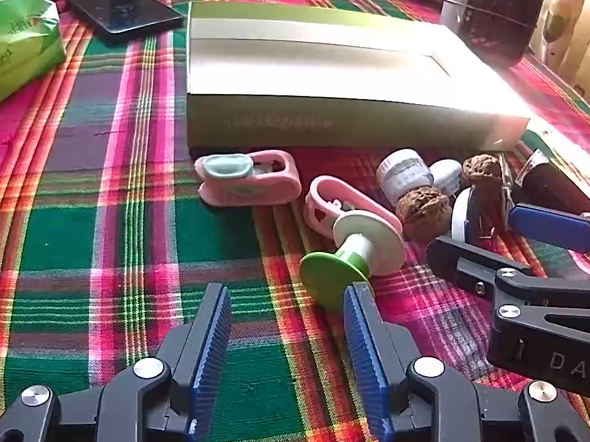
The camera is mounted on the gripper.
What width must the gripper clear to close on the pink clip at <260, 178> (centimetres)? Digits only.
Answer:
2.4
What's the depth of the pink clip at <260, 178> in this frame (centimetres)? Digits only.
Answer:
17.5
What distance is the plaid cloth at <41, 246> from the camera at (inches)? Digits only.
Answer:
6.0
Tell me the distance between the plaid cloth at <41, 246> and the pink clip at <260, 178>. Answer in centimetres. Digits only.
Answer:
10.9
